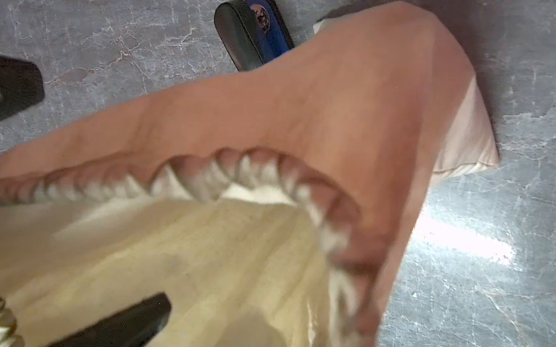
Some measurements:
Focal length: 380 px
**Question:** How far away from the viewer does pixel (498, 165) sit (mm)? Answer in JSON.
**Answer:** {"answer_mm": 304}

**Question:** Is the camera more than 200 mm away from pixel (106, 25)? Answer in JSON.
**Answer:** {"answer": true}

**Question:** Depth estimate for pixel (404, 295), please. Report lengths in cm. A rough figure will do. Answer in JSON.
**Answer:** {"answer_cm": 38}

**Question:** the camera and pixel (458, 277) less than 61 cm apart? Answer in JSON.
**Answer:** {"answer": true}

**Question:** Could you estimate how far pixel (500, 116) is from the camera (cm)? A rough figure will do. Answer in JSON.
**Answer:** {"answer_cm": 29}

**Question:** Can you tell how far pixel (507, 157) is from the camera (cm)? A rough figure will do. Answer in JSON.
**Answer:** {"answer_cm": 30}

